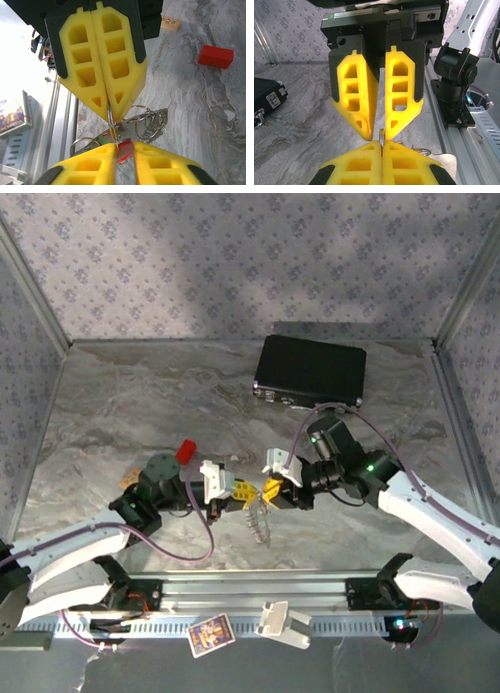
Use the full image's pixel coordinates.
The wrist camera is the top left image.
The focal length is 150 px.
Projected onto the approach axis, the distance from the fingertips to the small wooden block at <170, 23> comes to 36 centimetres.
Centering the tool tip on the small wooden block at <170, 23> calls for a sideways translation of 12 centimetres to the right.
